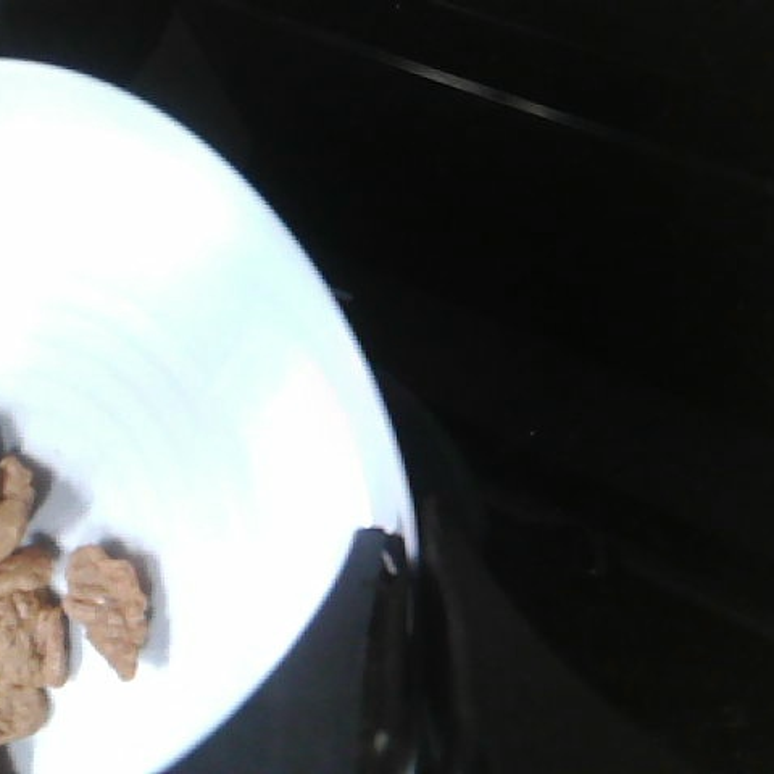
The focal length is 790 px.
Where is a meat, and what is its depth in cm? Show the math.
Position in the image: (105, 600)
Edge pixels: (71, 555), (143, 643)
Span in pixels = √((143 − 71)² + (643 − 555)²) = 114 px
Actual span ≈ 2.0 cm
Depth = focal length × actual span / span in pixels = 790 × 2.0 / 114 = 13.9 cm
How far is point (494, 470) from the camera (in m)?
0.204
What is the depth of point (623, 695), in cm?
18.8
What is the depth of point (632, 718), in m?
0.186
